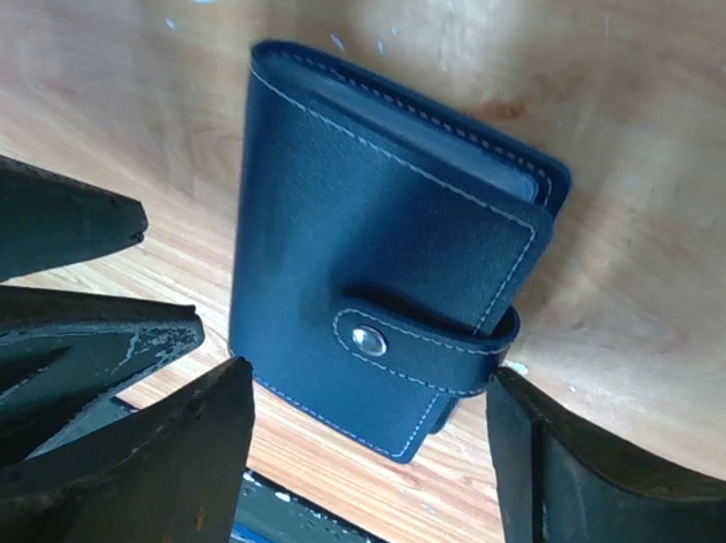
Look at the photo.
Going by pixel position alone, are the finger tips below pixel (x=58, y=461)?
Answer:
No
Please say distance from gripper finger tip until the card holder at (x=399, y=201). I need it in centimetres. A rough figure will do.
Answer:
Roughly 5 centimetres
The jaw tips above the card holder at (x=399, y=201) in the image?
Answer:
No
